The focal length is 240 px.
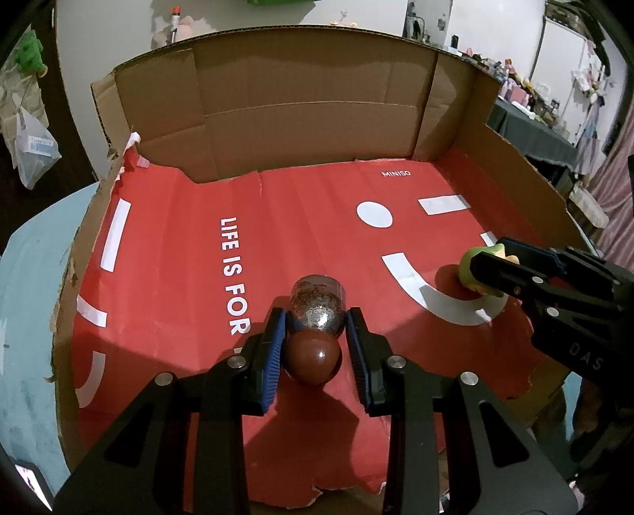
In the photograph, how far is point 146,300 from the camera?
123 millimetres

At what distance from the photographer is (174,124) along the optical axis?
0.158m

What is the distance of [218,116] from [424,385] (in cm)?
21.8

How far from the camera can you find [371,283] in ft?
0.521

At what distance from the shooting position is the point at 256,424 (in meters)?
0.103

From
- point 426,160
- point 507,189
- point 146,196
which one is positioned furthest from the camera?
point 426,160

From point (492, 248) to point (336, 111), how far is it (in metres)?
0.171

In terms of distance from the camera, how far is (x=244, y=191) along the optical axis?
0.679ft

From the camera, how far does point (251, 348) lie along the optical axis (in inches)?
3.54

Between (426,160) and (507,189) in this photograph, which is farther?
(426,160)

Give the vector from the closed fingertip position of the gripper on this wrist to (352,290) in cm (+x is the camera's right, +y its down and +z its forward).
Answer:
(2.5, -1.1, 2.4)

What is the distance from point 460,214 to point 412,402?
0.703 feet

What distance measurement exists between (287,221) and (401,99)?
6.47 inches

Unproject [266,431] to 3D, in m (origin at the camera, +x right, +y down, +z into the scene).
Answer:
(-0.025, 0.093, 0.101)

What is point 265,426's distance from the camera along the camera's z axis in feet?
0.337

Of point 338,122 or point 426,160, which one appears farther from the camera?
point 426,160

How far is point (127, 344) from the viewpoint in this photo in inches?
3.91

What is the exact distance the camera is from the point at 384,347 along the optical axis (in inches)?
3.49

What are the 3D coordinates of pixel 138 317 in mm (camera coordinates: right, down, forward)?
(-103, 38, 113)

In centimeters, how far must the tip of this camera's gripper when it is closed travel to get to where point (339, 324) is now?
2.0

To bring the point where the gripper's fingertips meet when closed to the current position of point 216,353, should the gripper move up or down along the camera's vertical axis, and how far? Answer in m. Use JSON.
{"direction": "down", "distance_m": 0.023}

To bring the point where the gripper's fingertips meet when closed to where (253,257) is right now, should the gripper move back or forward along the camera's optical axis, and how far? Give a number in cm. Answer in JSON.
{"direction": "forward", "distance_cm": 3.7}

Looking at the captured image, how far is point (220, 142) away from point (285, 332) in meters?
0.168

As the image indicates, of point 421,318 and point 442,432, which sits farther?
point 421,318

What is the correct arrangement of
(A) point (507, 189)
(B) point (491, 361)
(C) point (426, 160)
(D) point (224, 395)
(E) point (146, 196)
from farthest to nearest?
(C) point (426, 160) > (A) point (507, 189) > (E) point (146, 196) > (B) point (491, 361) > (D) point (224, 395)

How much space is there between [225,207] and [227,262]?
0.188 ft

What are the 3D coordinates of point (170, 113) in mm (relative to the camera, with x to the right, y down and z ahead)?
(-116, -113, 149)
